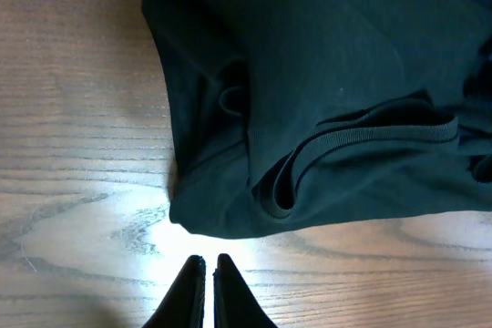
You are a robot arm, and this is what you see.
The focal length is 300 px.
To bring the jaws onto the black garment at pixel (330, 91) vertically in the wrist view, the gripper should travel 4 cm up.
For the fingers to line up with the black garment at pixel (330, 91), the hand should shift 7 cm right.
Ignoring sideways offset, the black garment at pixel (330, 91) is ahead of the fingertips along the approach axis by 9 cm.
